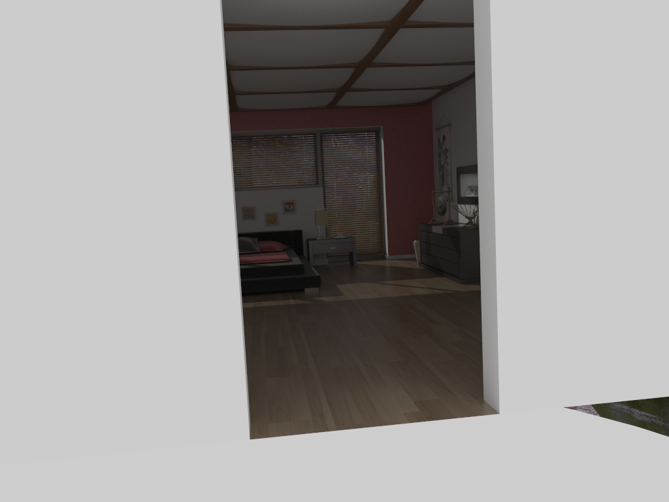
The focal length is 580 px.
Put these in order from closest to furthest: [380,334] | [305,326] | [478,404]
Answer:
[478,404], [380,334], [305,326]

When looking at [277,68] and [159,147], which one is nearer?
[159,147]

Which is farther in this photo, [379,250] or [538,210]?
[379,250]

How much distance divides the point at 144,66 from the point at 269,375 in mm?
1969

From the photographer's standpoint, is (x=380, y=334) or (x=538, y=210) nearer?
(x=538, y=210)

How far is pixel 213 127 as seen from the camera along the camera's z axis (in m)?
2.51

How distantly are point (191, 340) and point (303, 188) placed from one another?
6.42 m

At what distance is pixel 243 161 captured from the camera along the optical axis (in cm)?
903

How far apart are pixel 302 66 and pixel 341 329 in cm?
271

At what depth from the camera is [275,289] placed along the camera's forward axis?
6.48m

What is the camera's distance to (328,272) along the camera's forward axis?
8.14m

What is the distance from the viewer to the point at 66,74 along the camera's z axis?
2.41 metres

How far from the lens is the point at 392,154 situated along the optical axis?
909cm

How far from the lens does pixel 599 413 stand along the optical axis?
1391 cm

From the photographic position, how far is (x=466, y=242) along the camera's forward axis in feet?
21.5

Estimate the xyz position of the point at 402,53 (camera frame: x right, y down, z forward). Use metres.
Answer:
(0.63, -1.81, 5.32)

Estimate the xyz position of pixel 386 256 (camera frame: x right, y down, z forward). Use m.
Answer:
(0.83, 0.09, 9.27)

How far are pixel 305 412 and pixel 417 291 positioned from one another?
11.3ft

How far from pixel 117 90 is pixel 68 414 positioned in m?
1.42

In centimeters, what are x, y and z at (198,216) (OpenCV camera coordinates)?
(-60, -15, 253)

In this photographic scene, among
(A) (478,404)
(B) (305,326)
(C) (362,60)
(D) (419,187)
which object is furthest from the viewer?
(D) (419,187)

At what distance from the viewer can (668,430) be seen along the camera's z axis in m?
12.6

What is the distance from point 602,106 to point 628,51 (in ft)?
0.93
